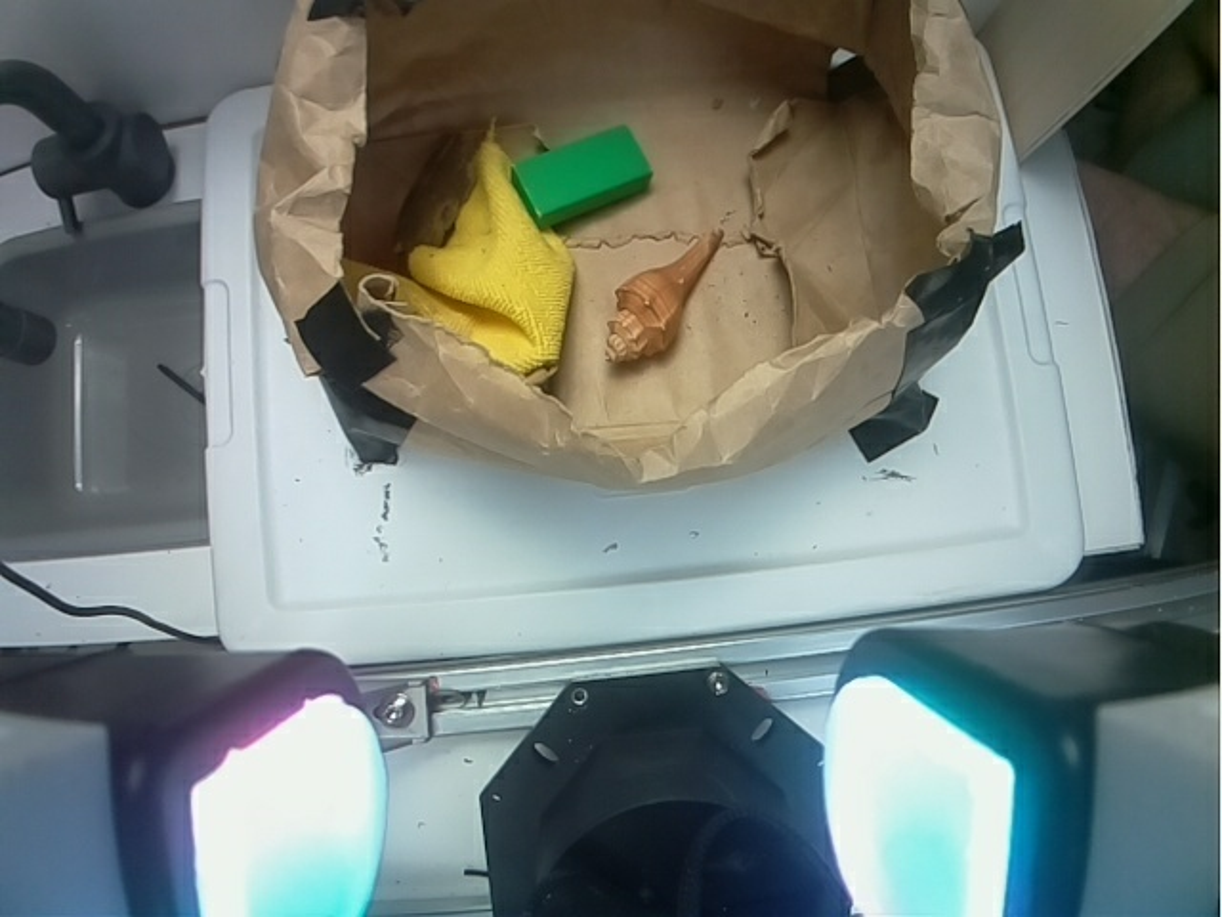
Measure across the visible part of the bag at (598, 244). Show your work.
Actual span ≈ 22.8 cm
Edges: (258, 244), (1020, 244)
Span in pixels = 1020 - 258 = 762 px
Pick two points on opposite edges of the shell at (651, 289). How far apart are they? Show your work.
Actual span ≈ 2.7 cm
Edges: (630, 279), (685, 305)
Span in pixels = sqrt((685 - 630)^2 + (305 - 279)^2) = 61 px
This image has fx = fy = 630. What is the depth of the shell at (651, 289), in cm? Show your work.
Distance = focal length * actual span / span in pixels = 630 * 2.7 / 61 = 27.9 cm
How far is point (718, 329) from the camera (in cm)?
30.0
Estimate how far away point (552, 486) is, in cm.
29.1
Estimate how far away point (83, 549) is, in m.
0.30
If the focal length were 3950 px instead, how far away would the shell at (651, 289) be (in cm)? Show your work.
Distance = focal length * actual span / span in pixels = 3950 * 2.7 / 61 = 174.8 cm
